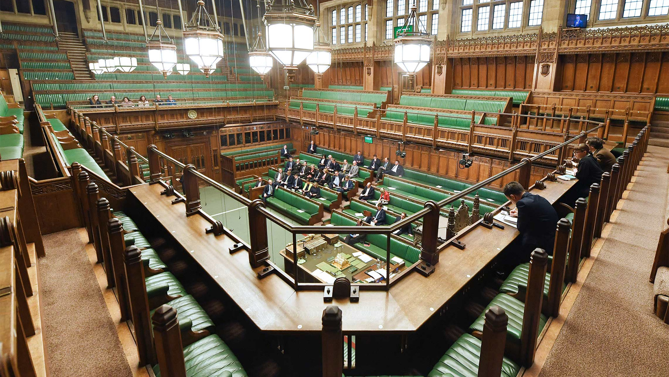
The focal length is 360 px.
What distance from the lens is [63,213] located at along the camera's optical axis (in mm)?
4523

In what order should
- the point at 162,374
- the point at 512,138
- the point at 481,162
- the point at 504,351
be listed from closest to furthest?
1. the point at 162,374
2. the point at 504,351
3. the point at 512,138
4. the point at 481,162

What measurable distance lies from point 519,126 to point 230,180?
1199 cm

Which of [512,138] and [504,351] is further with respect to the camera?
[512,138]

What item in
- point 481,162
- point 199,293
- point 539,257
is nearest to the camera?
point 539,257

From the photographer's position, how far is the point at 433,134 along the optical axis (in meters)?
11.2

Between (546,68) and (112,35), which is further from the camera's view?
(112,35)

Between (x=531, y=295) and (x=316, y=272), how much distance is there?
184 inches

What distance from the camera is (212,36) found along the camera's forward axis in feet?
16.8

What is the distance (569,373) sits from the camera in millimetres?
2209

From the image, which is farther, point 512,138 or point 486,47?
point 486,47

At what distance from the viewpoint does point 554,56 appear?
1161cm

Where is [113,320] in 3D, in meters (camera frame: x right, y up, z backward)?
(-1.82, -1.09, -2.92)

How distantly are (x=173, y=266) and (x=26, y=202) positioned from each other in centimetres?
158

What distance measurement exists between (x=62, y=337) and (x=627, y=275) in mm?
4696

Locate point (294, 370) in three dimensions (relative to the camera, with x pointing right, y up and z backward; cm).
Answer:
(-32, -145, -284)

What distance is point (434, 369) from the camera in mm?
2363

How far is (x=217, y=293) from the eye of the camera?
3.44 m

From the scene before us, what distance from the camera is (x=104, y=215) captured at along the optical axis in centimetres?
306

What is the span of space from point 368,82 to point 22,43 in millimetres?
15249

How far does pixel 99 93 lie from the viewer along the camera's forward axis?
14.7m

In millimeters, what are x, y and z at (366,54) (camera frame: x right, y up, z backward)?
(1489, 6293, -16766)

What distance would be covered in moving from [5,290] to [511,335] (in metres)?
2.72
